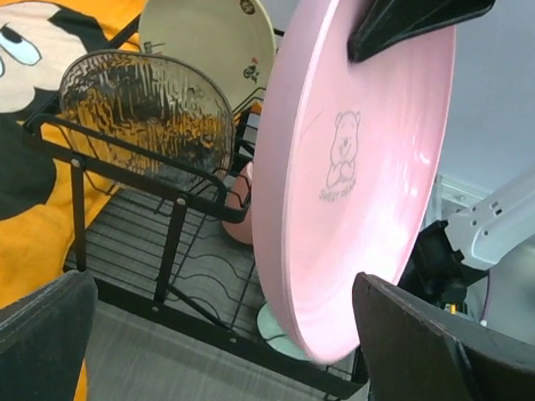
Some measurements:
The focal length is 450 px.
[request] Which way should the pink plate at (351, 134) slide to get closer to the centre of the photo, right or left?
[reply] Left.
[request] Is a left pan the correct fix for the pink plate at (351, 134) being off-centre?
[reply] No.
